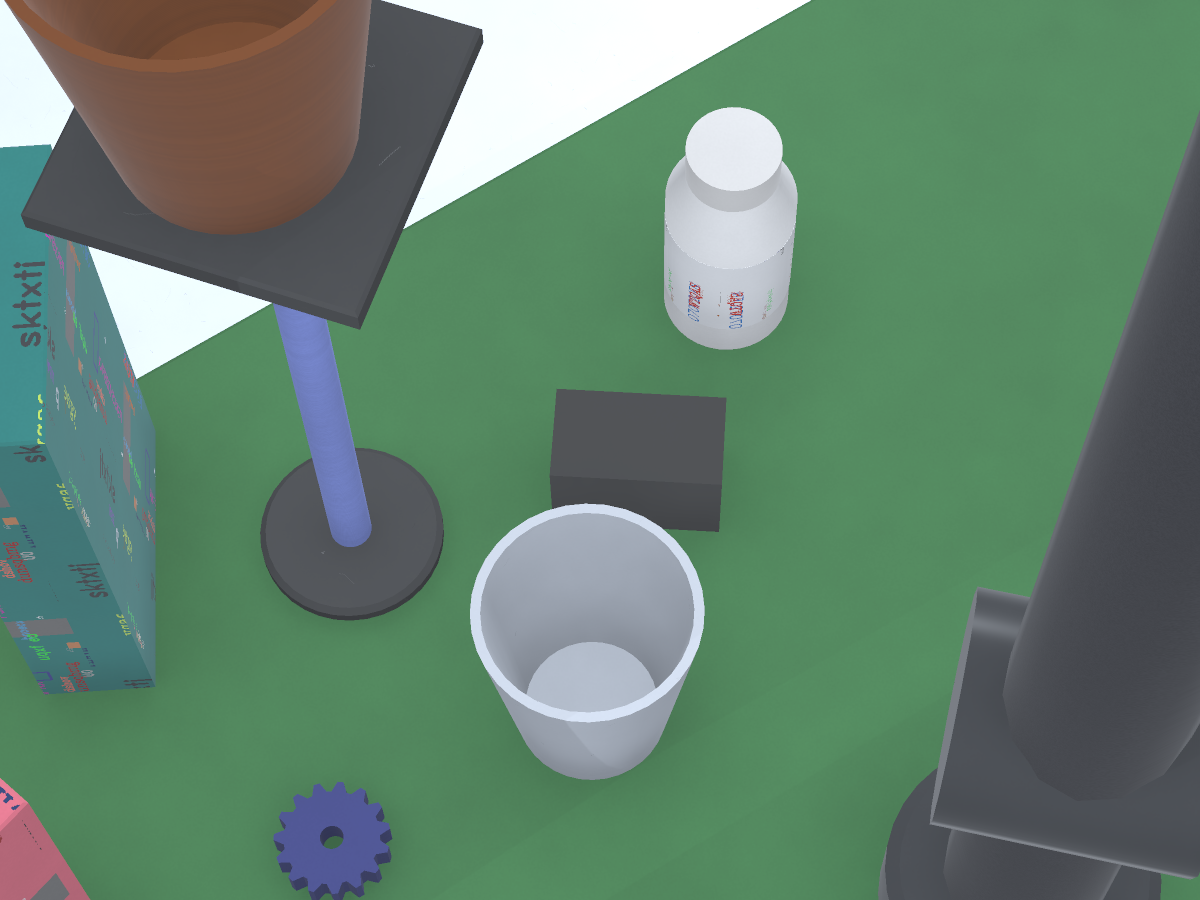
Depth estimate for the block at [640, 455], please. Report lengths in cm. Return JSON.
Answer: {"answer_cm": 89.2}
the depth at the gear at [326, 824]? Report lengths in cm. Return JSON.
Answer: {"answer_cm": 87.0}
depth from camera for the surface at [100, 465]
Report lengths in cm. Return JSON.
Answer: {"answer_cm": 82.1}
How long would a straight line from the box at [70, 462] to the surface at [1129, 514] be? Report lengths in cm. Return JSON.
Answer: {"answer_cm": 33.5}
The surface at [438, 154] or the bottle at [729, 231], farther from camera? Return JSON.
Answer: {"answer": "surface at [438, 154]"}
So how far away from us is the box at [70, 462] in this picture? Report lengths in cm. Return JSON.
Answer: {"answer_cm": 77.0}
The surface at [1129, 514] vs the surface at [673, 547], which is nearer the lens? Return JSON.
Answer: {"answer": "surface at [1129, 514]"}
